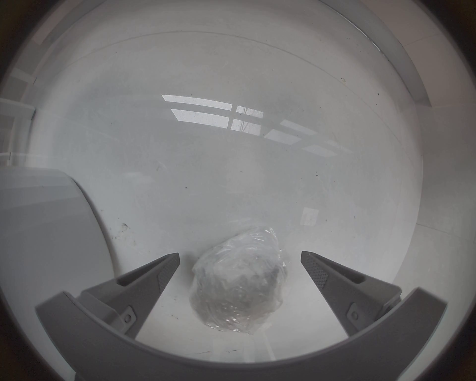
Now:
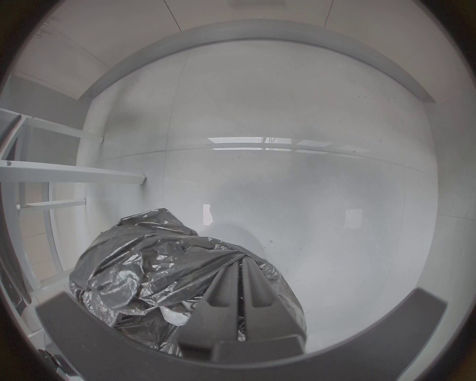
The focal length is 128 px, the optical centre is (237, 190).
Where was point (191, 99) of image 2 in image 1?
out of view
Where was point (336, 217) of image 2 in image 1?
[302, 190]
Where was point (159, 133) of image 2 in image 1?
out of view
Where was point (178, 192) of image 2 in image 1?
out of view
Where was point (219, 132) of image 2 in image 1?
out of view
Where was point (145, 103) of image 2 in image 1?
out of view
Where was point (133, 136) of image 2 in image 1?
out of view
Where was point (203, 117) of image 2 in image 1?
out of view
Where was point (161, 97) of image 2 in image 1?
out of view
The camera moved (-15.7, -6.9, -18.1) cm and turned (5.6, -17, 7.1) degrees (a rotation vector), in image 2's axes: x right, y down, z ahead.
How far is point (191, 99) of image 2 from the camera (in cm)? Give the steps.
Same point in image 1: out of view, so can't triangulate
Depth ≈ 32.7 cm
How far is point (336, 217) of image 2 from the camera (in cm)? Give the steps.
Same point in image 1: (302, 190)
Lens distortion: too large to triangulate
Depth ≈ 27.8 cm
